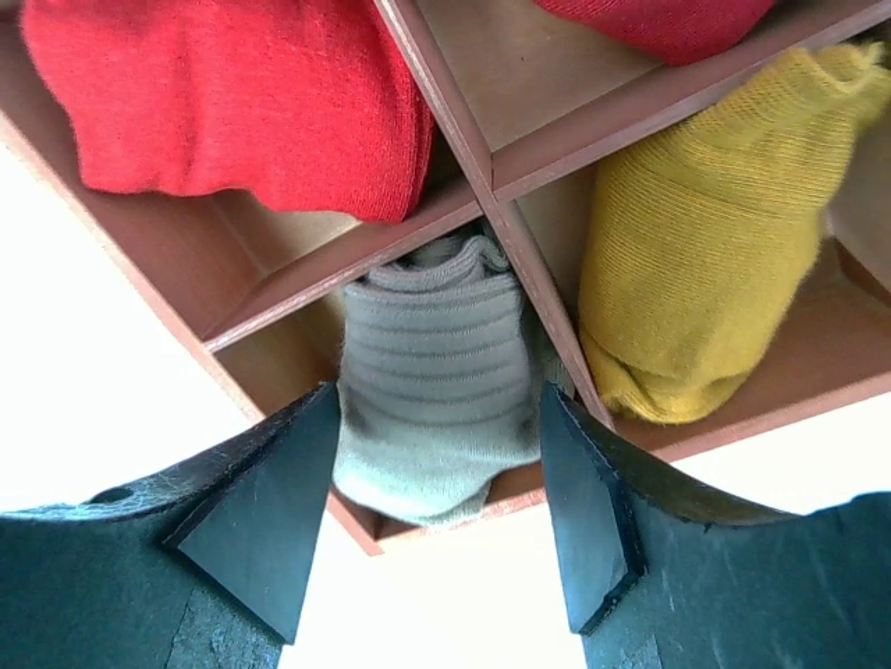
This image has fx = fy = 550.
(1) Give your best guess for how wide the rolled pale grey-tan ribbed sock at (435, 347) is.
Solution: Approx. 54 millimeters.
(2) Please report the distance between the lens and the rolled pale grey-tan ribbed sock at (435, 347).
Solution: Approx. 134 millimeters.
(3) Calculate the distance from the tray dividers at (458, 134) to the rolled mustard yellow sock at (696, 251).
Solution: Approx. 60 millimeters.
